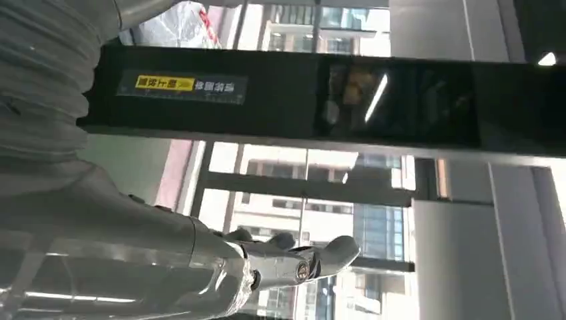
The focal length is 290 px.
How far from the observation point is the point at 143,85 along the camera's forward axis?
44.3 centimetres

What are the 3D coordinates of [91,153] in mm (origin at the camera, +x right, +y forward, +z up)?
(-362, 534, 16)

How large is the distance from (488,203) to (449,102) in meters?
2.653

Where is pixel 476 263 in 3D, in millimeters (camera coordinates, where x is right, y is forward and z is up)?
(1586, 2351, -840)

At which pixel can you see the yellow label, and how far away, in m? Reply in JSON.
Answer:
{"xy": [163, 83], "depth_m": 0.442}

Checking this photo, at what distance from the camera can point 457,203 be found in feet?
8.354

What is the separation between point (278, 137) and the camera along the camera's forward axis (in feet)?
1.328

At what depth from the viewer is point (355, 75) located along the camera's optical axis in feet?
1.392

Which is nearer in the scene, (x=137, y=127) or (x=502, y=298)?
(x=137, y=127)

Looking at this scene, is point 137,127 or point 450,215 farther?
point 450,215

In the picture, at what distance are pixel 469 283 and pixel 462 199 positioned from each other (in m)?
0.695

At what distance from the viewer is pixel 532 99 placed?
396 millimetres

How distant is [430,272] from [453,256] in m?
0.244

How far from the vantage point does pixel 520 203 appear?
2330 millimetres

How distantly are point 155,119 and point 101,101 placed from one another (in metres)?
0.098

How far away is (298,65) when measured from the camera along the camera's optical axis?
43.5 centimetres

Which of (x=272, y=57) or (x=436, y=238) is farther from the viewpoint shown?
(x=436, y=238)

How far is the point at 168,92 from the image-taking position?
437 mm
